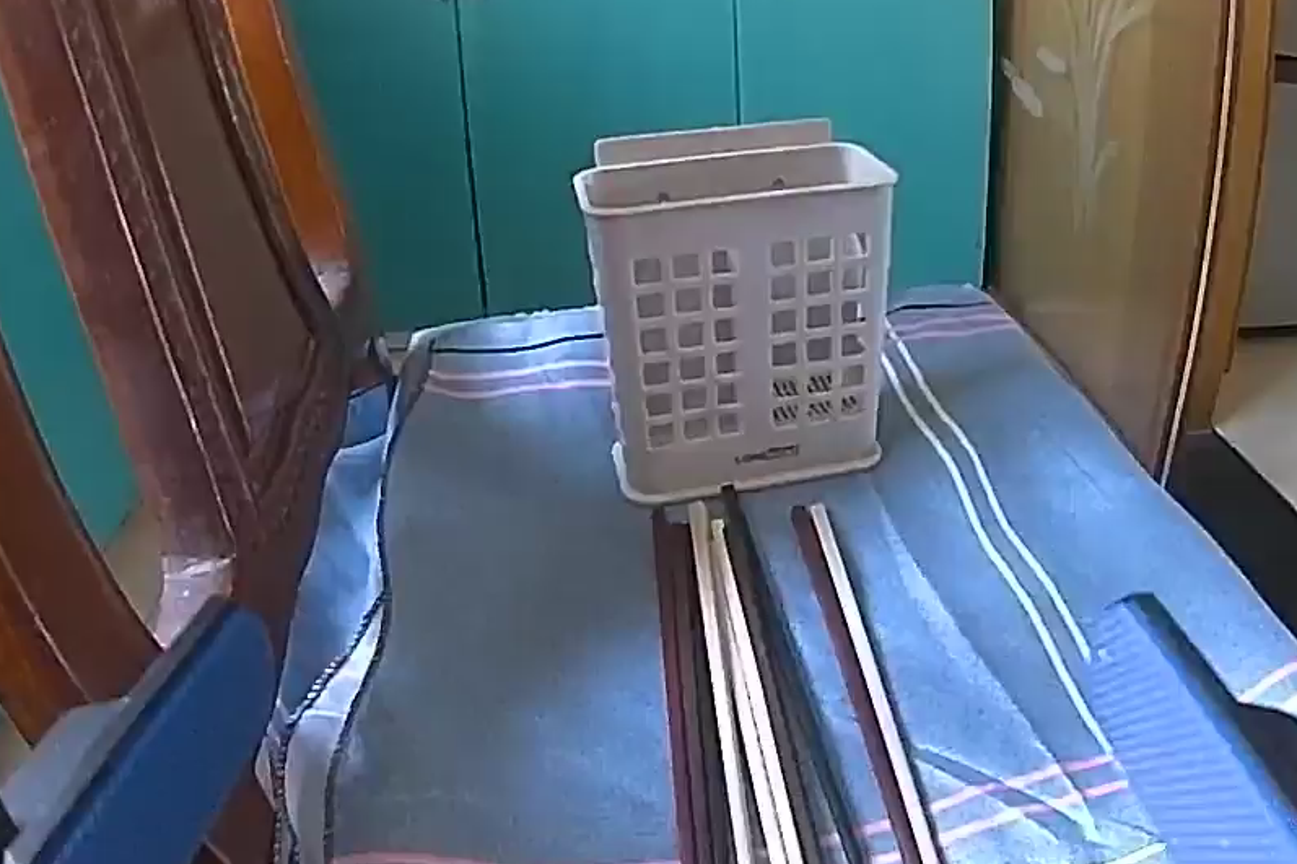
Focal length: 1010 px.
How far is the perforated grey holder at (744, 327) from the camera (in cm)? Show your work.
True size ≈ 18.0 cm
Edge pixels: (728, 131), (778, 484)
Size in the image = √((778 − 728)² + (484 − 131)²) = 357 px
Depth = focal length × true size / size in the image = 1010 × 18.0 / 357 = 50.9 cm
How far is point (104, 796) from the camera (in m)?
0.076
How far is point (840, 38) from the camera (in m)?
1.491
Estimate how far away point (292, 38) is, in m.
0.518
